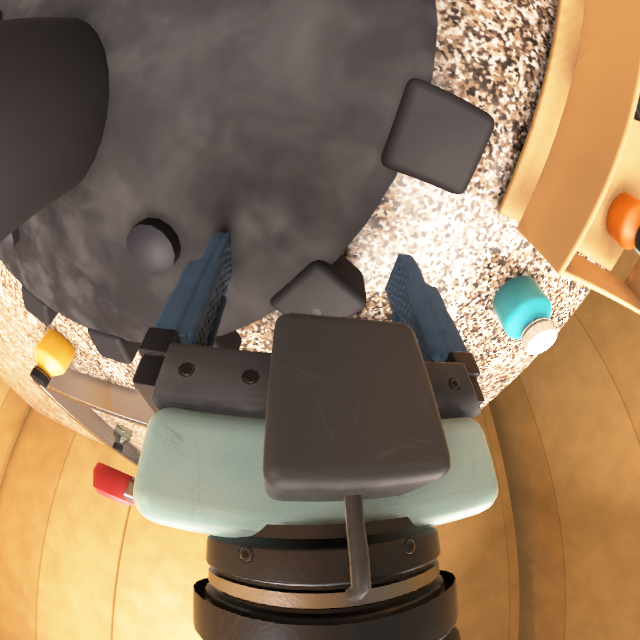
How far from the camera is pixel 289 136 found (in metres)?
0.102

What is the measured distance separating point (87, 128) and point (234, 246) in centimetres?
11.0

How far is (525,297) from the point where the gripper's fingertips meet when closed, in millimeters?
174

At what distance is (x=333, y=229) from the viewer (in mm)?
136

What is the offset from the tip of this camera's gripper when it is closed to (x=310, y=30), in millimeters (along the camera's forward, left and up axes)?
(-89, 0, 84)

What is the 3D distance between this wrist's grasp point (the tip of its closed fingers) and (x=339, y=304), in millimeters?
32

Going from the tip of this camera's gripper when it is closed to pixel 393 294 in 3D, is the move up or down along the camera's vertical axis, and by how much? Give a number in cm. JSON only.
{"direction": "down", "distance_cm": 1.9}

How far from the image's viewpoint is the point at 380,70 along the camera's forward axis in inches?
3.06

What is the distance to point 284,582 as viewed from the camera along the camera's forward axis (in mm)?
32

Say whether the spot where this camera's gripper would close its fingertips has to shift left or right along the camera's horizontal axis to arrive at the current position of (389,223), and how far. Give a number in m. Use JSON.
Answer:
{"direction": "right", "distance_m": 0.052}

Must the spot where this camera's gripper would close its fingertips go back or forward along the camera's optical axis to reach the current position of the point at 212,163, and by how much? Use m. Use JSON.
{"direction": "back", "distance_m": 0.044}

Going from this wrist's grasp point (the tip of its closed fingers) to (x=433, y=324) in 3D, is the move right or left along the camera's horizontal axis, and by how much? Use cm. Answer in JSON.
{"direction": "right", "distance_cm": 5.3}

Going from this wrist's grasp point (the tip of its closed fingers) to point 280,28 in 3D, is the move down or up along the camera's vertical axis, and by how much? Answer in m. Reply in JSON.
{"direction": "up", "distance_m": 0.085}

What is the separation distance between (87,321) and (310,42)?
28.3cm

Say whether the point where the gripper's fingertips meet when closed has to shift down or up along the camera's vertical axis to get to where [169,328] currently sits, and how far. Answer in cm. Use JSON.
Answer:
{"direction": "down", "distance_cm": 3.7}

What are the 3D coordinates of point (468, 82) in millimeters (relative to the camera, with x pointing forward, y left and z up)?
(101, -89, 142)

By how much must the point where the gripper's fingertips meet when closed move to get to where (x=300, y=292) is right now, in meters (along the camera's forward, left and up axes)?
(0.008, 0.008, -0.017)

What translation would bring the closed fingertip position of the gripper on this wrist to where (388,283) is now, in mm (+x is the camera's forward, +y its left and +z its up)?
(8, -46, -12)

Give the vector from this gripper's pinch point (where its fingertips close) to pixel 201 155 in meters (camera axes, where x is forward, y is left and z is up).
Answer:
(-0.048, 0.054, 0.046)

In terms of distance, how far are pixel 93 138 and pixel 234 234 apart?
0.102 meters
